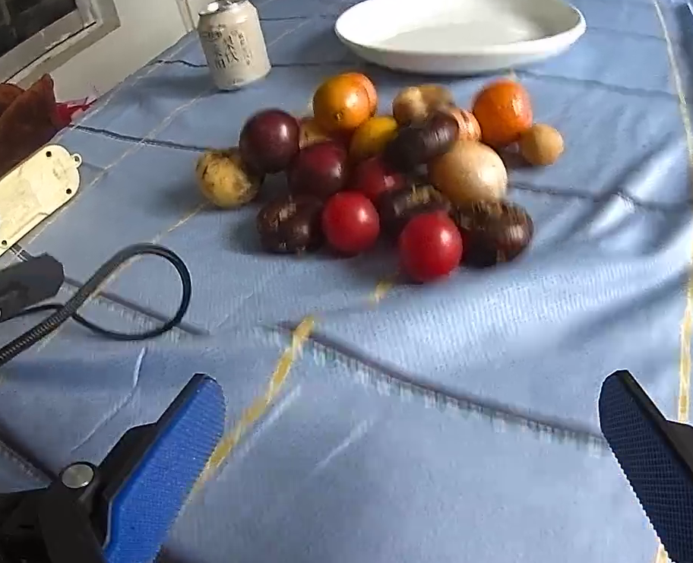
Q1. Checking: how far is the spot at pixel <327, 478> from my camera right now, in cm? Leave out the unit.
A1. 15

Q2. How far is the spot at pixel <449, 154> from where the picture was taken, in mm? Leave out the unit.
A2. 251

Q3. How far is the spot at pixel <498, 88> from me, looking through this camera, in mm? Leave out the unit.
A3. 275

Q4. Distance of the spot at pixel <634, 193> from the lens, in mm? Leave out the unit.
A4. 239

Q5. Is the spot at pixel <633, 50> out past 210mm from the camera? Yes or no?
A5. yes

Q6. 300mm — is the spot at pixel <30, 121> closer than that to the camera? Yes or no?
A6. no

